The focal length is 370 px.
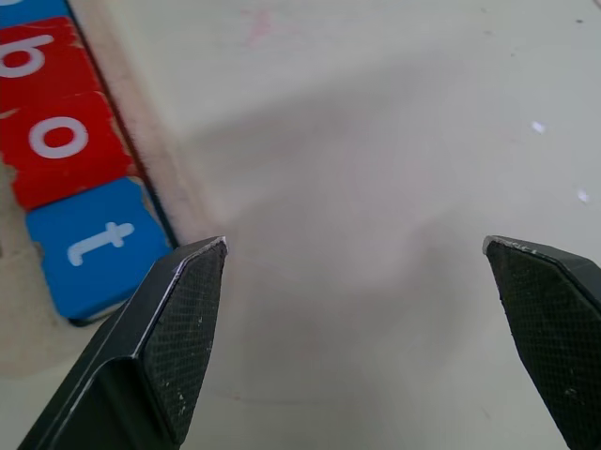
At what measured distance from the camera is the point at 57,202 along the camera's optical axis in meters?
0.098

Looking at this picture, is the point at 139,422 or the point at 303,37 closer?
the point at 139,422

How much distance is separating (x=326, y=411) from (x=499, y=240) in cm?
6.4

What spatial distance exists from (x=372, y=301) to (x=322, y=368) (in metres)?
0.025

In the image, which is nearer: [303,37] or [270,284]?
[270,284]

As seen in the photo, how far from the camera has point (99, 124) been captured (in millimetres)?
108

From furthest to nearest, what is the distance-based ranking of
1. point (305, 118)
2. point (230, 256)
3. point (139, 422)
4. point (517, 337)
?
point (305, 118)
point (230, 256)
point (517, 337)
point (139, 422)

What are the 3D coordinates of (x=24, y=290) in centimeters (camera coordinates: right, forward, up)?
(-6.8, 9.2, -1.6)

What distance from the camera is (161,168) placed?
0.113 metres

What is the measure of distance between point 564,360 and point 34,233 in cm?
12.3

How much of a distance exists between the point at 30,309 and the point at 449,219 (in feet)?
0.415

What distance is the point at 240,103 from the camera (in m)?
0.131

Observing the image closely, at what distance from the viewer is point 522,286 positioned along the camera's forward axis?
0.083 m

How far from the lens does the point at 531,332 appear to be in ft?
0.259

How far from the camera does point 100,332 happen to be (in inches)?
2.36

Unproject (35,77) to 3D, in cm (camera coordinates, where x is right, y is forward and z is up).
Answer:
(-7.7, 10.8, 4.4)

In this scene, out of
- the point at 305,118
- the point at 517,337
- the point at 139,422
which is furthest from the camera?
the point at 305,118

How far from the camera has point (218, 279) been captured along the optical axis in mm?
97

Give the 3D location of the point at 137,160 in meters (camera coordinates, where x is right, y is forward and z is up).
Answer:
(-0.048, 0.112, 0.019)

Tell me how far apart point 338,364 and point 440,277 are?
0.044 meters

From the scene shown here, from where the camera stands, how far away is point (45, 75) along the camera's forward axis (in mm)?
109

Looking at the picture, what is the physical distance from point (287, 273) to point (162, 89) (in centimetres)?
7.5

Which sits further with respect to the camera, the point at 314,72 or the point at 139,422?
the point at 314,72
